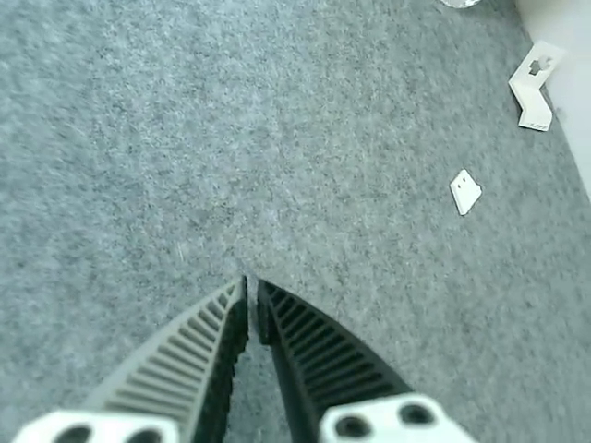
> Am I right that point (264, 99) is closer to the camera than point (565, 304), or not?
Yes
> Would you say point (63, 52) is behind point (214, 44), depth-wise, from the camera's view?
No
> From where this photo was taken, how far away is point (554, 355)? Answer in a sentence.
I'd estimate 0.278 meters.
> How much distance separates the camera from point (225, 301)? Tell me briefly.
0.117 meters or so.
